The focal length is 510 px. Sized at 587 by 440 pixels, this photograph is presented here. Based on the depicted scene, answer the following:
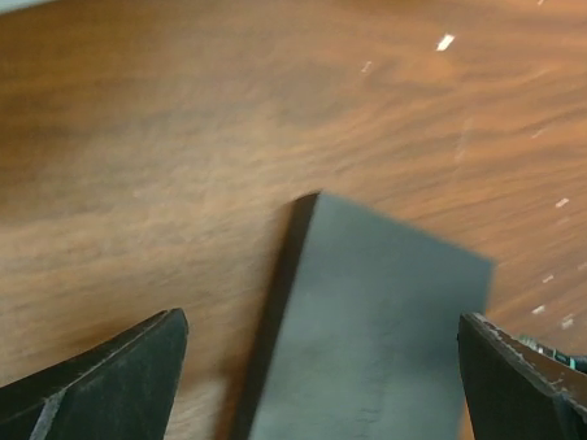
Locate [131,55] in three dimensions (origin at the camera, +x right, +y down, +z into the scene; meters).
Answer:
(-0.063, -0.065, 0.210)

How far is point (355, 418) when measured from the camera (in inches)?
8.01

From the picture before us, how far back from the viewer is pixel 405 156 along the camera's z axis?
0.253 meters

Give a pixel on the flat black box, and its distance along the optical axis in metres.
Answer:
(360, 379), 0.206 metres

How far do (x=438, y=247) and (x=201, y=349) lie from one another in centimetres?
11.2

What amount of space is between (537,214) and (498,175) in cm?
3.7

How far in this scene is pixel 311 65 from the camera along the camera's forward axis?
0.782 feet

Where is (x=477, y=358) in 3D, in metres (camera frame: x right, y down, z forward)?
(0.046, 0.035, 0.122)

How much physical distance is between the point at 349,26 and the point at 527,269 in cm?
16.5

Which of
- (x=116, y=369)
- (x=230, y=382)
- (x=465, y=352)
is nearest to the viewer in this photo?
(x=116, y=369)

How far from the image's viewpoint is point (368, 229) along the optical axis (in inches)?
8.37

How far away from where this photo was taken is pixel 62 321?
0.192 metres

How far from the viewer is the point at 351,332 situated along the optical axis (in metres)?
0.206

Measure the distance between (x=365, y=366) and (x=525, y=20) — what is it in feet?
0.750

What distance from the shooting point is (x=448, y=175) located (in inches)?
10.33

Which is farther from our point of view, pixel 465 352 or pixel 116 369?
pixel 465 352

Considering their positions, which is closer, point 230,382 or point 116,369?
point 116,369

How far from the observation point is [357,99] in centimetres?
24.6
